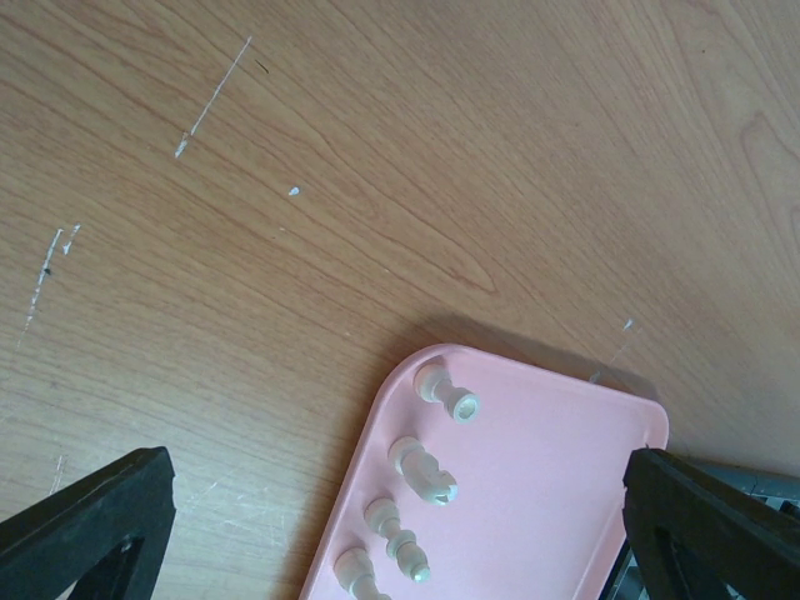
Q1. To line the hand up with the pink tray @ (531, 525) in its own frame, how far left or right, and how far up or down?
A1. right: 8.0 centimeters, then down: 17.3 centimeters

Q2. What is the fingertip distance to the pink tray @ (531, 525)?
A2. approx. 23.5 centimeters

